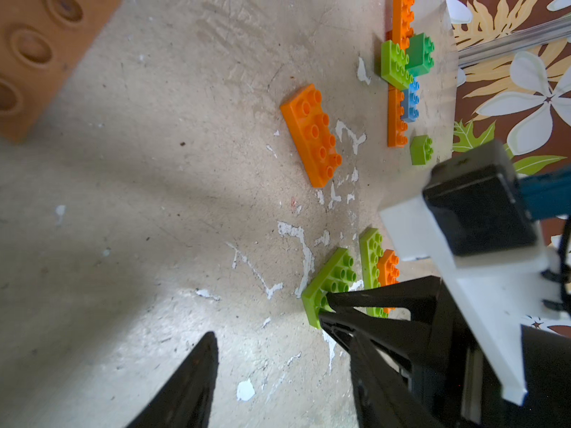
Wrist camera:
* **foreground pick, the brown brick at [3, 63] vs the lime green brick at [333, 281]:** the brown brick
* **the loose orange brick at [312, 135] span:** 63 mm
